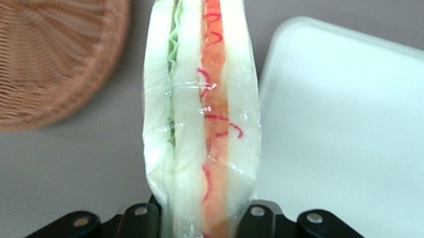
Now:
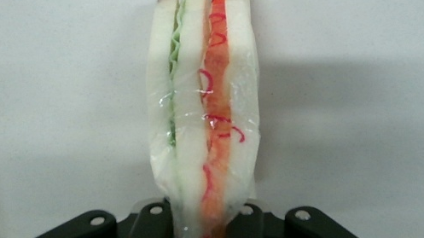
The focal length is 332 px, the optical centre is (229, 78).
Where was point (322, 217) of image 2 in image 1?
on the gripper
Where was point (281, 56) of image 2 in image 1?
out of view
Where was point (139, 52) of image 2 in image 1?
[355, 131]
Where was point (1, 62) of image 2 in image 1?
[282, 114]
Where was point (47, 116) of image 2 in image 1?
[292, 147]
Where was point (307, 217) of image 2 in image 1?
on the gripper
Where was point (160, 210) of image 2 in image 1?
on the gripper
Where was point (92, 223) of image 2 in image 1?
on the gripper
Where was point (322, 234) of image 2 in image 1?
on the gripper
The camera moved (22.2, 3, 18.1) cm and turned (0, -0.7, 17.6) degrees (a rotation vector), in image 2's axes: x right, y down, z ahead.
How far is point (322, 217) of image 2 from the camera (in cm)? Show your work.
Same point in image 1: it moves with the camera, so can't triangulate
Depth: about 11.0 cm
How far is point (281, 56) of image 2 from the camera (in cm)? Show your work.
Same point in image 1: out of view, so can't triangulate
Depth: about 20.7 cm
